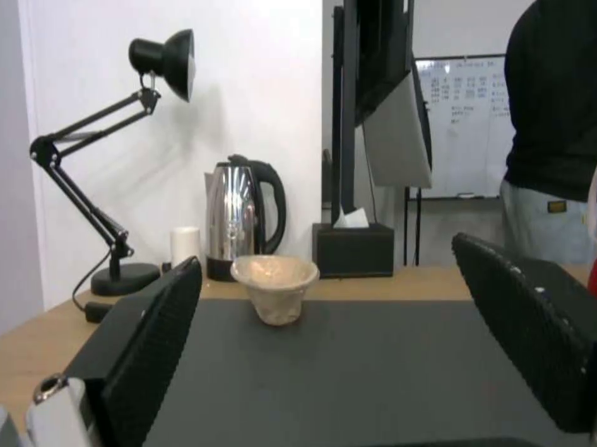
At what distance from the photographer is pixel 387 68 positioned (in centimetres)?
83.1

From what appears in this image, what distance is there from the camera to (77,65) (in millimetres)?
846

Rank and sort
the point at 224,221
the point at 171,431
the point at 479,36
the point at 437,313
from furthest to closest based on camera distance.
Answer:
the point at 479,36 → the point at 224,221 → the point at 437,313 → the point at 171,431

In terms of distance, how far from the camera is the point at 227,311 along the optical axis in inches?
22.26

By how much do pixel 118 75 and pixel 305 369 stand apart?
2.666 feet

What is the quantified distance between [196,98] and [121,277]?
40.6cm

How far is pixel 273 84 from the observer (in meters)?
0.843

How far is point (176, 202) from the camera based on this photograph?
0.885 m

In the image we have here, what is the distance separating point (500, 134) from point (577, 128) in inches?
72.64

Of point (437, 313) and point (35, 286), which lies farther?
point (35, 286)

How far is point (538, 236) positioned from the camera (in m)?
1.113

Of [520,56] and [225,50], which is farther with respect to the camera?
[520,56]

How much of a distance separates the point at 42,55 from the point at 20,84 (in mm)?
82

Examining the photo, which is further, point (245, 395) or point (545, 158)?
point (545, 158)

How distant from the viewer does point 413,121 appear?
171.0cm

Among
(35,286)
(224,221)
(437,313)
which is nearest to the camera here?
(437,313)

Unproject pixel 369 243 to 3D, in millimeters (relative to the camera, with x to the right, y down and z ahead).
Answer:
(177, 37, 768)

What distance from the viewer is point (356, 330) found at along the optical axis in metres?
0.506

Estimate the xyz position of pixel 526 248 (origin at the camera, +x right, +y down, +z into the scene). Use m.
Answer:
(0.863, 0.070, 1.155)

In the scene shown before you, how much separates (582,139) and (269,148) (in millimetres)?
1037

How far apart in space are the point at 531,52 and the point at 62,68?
1.517 m

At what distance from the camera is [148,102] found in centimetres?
66.8

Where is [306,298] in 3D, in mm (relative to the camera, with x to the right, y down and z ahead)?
(16, 117, 637)
